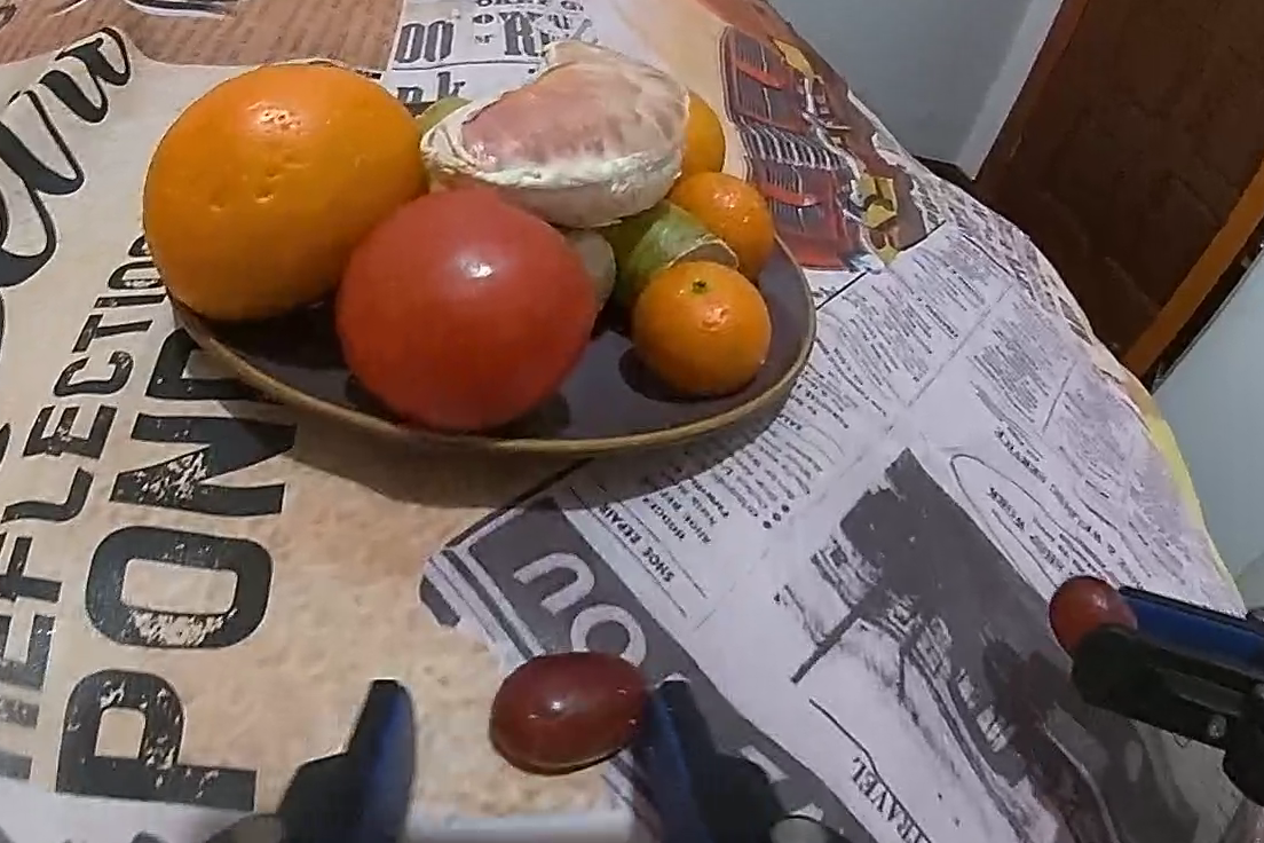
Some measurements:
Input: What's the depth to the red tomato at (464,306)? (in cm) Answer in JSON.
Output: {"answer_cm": 11.8}
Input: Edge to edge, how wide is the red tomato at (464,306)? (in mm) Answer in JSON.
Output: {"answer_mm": 47}
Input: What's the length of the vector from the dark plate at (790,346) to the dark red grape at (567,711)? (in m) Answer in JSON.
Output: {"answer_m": 0.121}
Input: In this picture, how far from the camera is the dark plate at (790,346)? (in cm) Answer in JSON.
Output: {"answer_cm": 18.0}
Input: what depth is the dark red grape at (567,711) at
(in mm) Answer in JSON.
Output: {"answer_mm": 117}
